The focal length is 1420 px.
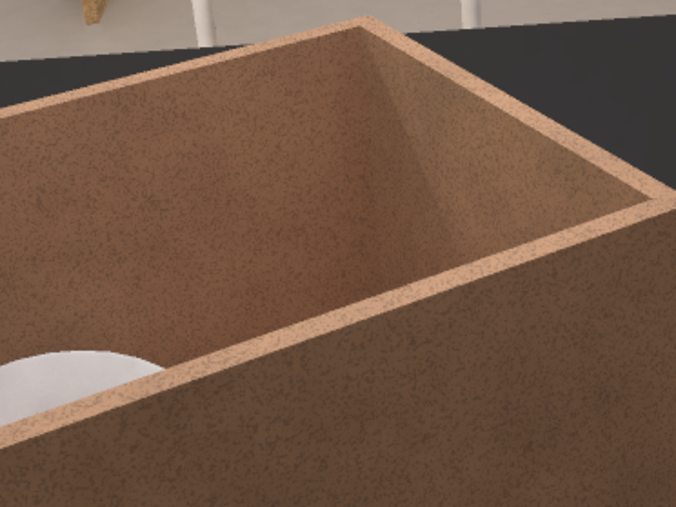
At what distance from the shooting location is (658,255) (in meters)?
0.614

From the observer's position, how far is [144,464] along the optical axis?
0.532 m

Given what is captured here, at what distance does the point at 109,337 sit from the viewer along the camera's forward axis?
843 millimetres

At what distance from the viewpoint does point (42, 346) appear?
82.5cm

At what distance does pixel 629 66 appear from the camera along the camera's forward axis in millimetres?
1311

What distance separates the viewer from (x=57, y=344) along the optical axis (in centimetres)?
82.9

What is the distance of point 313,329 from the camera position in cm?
54.9

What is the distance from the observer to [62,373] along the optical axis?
715mm
